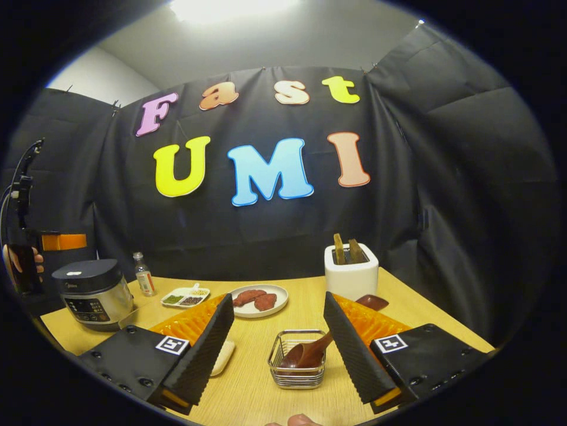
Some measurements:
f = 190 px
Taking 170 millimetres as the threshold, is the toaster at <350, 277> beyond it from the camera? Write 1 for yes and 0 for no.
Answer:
1
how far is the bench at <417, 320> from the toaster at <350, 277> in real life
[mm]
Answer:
About 223 millimetres
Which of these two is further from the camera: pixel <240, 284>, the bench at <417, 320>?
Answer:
Pixel <240, 284>
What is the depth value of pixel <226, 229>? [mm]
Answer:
About 773 millimetres
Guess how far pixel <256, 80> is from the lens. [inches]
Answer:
About 32.2 inches
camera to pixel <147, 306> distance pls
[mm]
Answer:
About 446 millimetres
